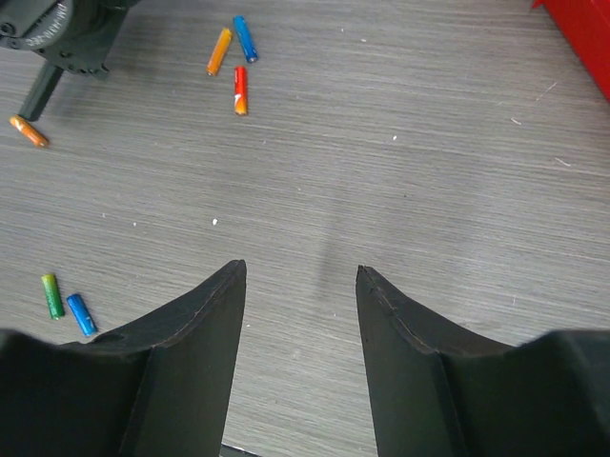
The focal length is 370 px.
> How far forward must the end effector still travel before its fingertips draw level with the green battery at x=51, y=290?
roughly 9.7 cm
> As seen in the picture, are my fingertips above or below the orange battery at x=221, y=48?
below
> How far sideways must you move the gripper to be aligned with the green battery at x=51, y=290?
left by 24.0 cm
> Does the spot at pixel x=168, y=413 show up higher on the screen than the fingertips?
no
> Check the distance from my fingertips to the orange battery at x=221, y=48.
roughly 26.9 cm
